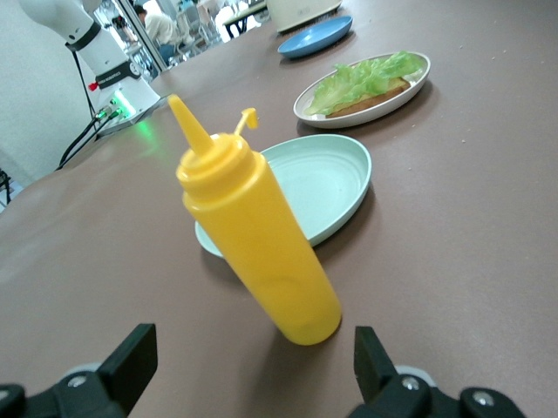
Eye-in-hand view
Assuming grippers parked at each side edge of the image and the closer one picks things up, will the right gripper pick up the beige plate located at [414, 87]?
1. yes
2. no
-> 1
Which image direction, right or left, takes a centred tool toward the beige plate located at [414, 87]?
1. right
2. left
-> 1
